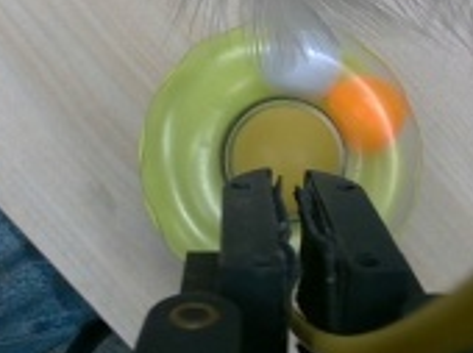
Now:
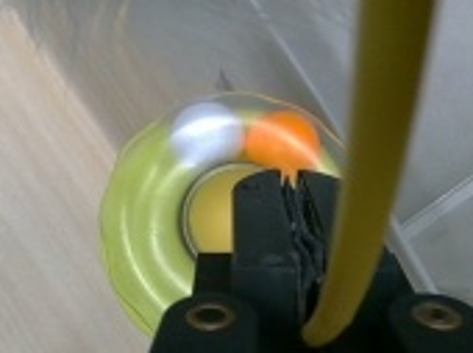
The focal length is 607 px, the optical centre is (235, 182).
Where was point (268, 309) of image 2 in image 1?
on the gripper
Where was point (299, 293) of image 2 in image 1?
on the gripper
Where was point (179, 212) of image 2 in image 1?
moved
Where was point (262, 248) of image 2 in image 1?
on the gripper
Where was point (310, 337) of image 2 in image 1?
on the gripper
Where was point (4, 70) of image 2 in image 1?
out of view
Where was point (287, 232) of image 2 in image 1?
on the gripper
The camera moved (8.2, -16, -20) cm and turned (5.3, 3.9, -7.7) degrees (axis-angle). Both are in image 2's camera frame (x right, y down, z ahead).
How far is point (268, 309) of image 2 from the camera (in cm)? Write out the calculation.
Match in image 1: it moves with the camera, so can't triangulate
Depth by eye ≈ 8.4 cm
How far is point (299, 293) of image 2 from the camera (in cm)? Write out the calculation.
Match in image 1: it moves with the camera, so can't triangulate
Depth by eye ≈ 8.5 cm
